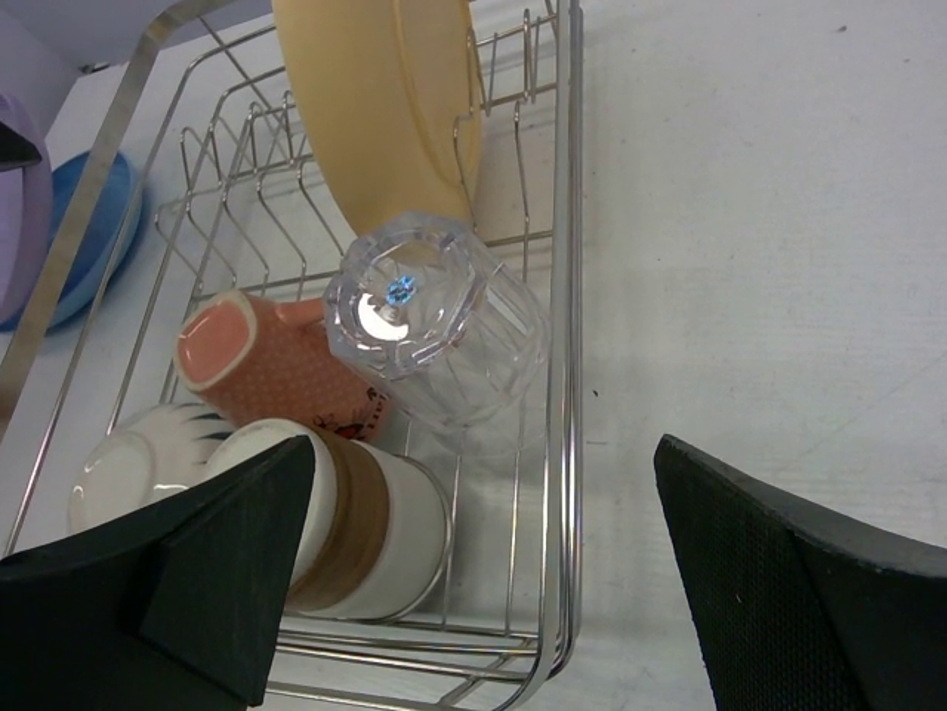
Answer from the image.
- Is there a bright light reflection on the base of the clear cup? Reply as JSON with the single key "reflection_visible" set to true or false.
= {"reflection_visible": true}
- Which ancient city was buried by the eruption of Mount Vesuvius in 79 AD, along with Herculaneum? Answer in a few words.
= Pompeii
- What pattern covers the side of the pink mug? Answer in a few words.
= Small, pale dots
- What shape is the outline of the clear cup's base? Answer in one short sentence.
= The base has a many-sided, roughly octagonal outline.
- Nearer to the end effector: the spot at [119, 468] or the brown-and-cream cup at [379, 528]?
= brown-and-cream cup
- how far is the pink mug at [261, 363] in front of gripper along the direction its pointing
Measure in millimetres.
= 70
